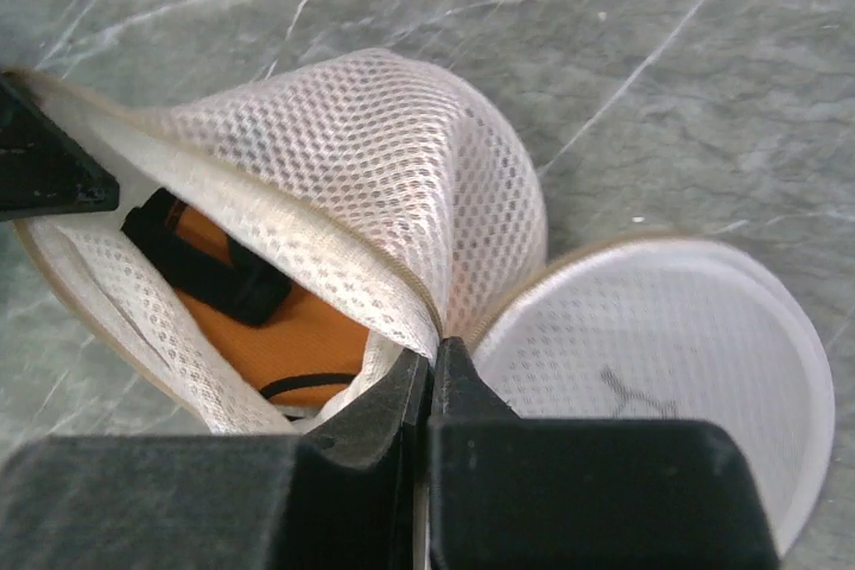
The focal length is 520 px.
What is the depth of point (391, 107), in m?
0.19
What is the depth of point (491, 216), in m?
0.19
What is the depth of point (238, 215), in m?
0.15
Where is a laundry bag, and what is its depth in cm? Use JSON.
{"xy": [322, 238], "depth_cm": 14.5}
